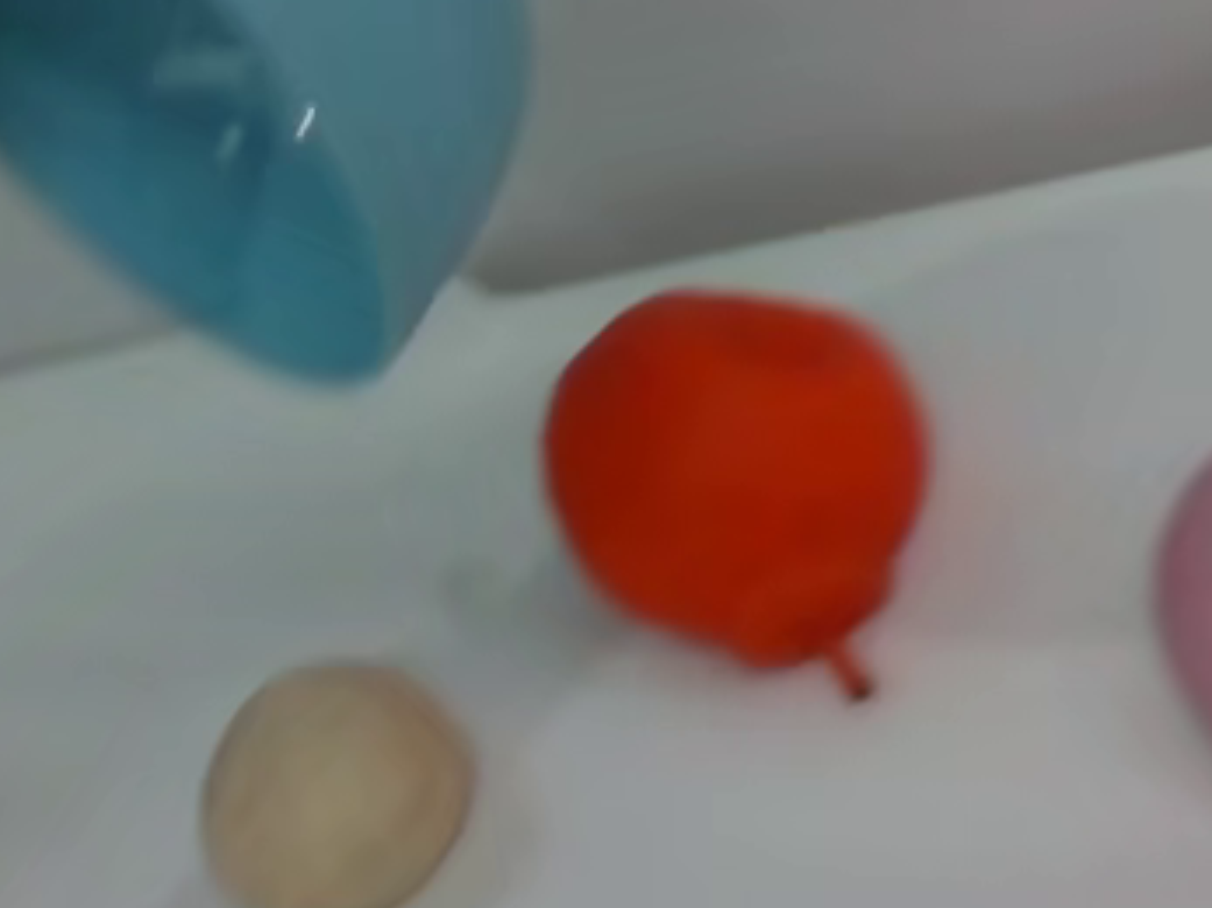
Query: Would the beige ball have to shift to the right or to the left to be centred horizontally in the shot?
Result: right
Query: Hey, quick question: would the beige ball be narrow enough for the gripper if the fingers open to 10 centimeters? Yes or no?
Result: yes
